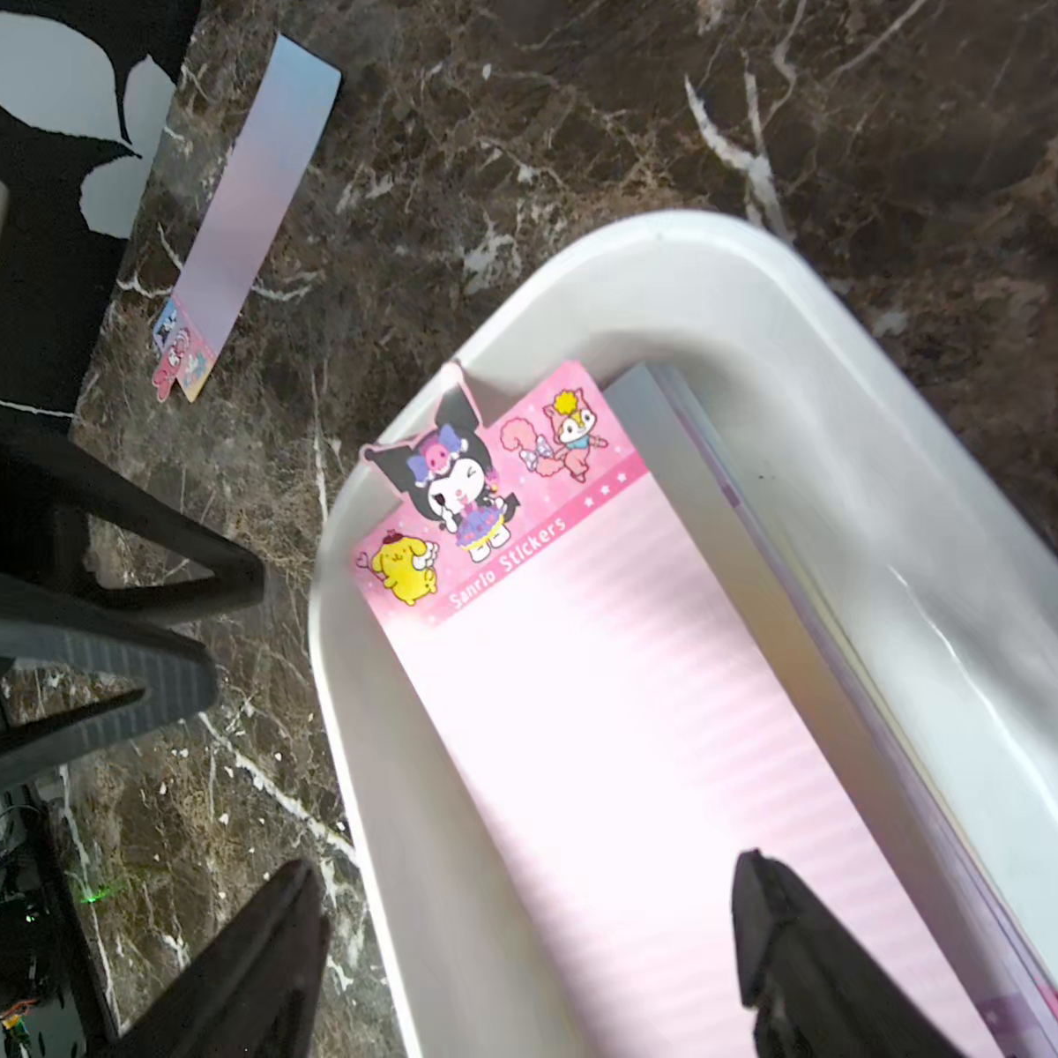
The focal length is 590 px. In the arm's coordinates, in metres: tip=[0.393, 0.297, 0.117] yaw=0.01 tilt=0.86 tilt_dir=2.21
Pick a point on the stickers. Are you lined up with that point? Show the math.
Stickers: pixel (603, 733)
Going straight down, the gripper lands at: (684, 804)
Gap right in the picture ≈ -0.019 m
Gap up in the picture ≈ 0.016 m
Picture right, in the arm's axes = (cos(yaw), sin(yaw)) = (cos(0.01), sin(0.01)) = (1.000, 0.010)
Picture up, in the arm's axes = (-sin(yaw), cos(yaw)) = (-0.010, 1.000)
Move = gap right × picture right + gap up × picture up = -0.019 × (1.000, 0.010) + 0.016 × (-0.010, 1.000) = (-0.019, 0.016) m
New position = tip + move = (0.393, 0.297) + (-0.019, 0.016) = (0.374, 0.313) m
Length of the move = √((-0.019)² + 0.016²) = 0.025 m
Lined up (within 0.02 m)? 0.025 ≥ 0.02, so no
